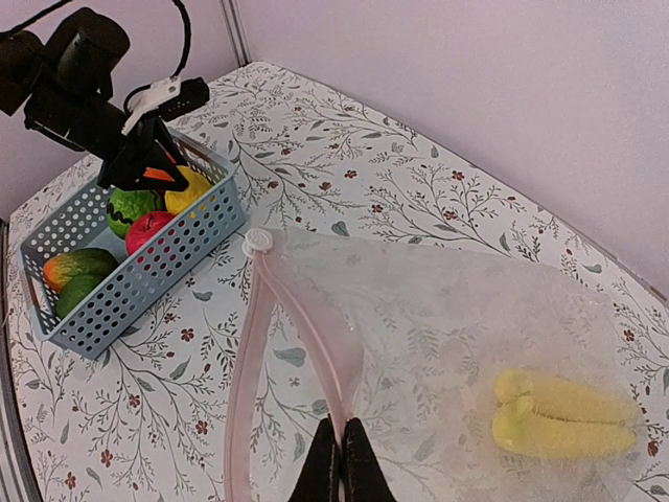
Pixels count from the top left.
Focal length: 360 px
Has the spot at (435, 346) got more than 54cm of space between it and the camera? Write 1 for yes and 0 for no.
0
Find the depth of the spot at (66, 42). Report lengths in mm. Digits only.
210
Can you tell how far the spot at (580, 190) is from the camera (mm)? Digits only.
364
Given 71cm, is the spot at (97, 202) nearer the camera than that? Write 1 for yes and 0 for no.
1
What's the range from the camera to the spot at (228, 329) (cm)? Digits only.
35.6
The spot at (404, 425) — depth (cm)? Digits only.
27.4
